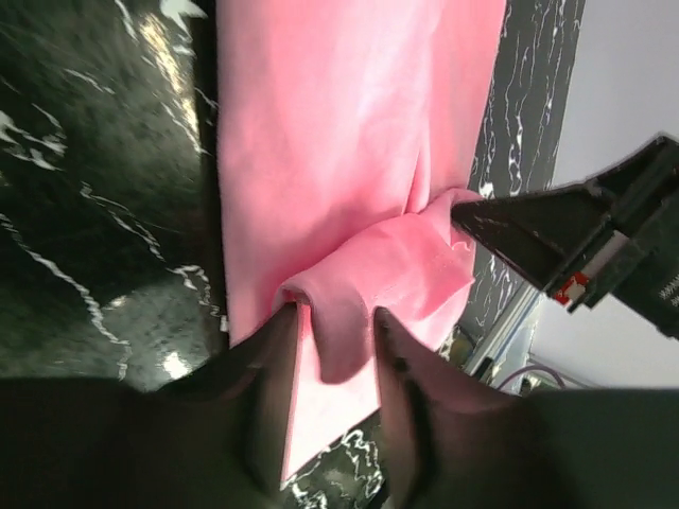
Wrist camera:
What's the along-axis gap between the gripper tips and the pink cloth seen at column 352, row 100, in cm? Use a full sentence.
The forward offset of the pink cloth seen at column 352, row 100 from the gripper's fingertips along the approach axis is 7.2 centimeters.
